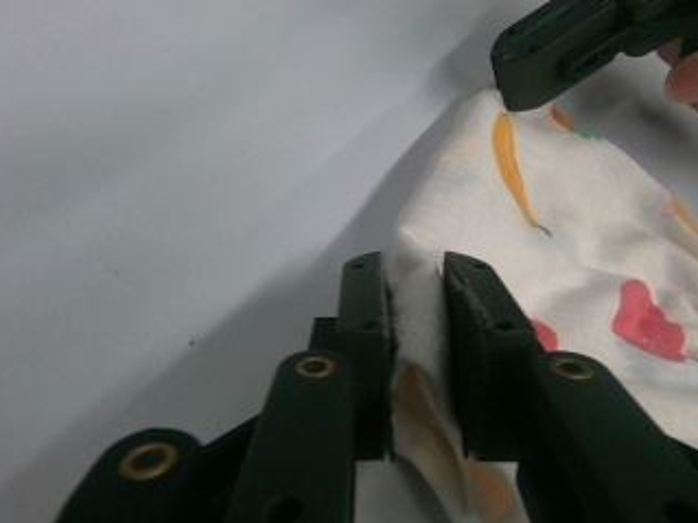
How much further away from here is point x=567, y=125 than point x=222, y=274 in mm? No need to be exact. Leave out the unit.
69
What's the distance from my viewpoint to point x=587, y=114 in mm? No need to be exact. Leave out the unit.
212
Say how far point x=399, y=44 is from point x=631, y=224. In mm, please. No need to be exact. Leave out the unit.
108
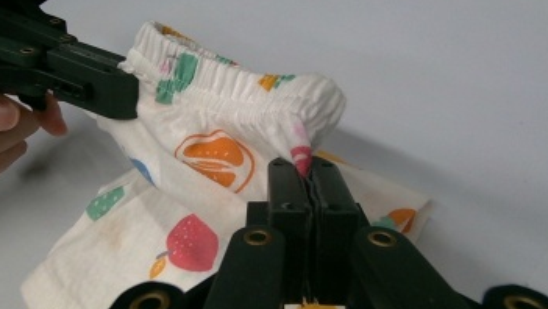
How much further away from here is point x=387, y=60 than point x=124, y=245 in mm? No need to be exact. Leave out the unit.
30
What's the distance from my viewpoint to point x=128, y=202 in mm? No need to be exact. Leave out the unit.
189
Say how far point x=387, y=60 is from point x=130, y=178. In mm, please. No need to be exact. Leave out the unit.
171
